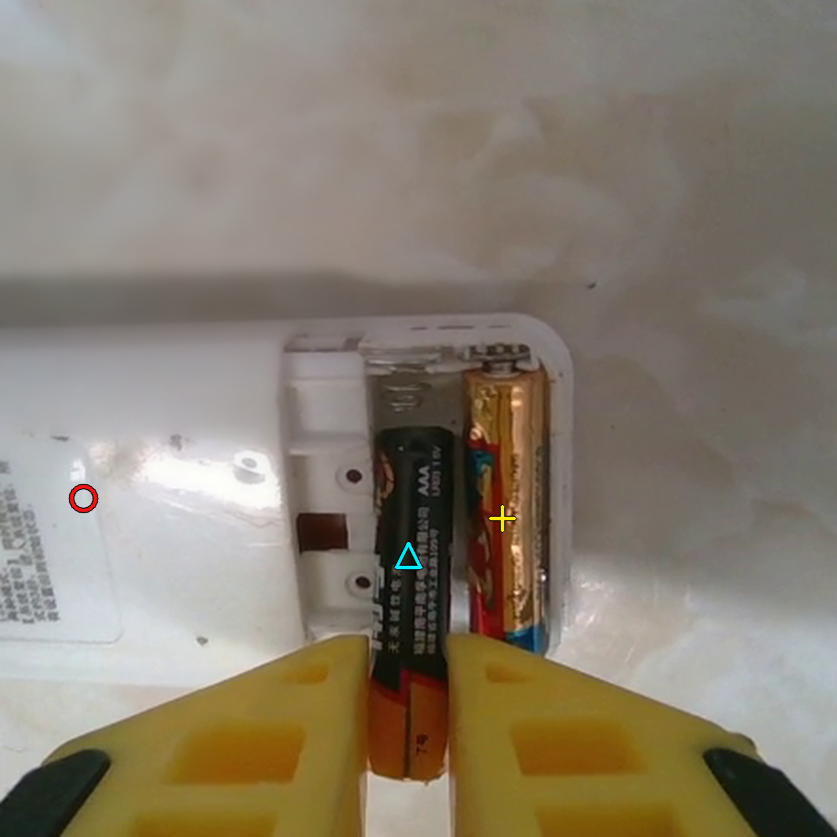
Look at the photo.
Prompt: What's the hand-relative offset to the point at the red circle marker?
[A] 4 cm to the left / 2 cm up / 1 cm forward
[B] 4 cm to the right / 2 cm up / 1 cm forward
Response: A

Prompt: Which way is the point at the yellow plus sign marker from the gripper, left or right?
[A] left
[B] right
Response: B

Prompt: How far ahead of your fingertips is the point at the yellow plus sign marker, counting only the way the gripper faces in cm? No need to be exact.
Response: 1 cm

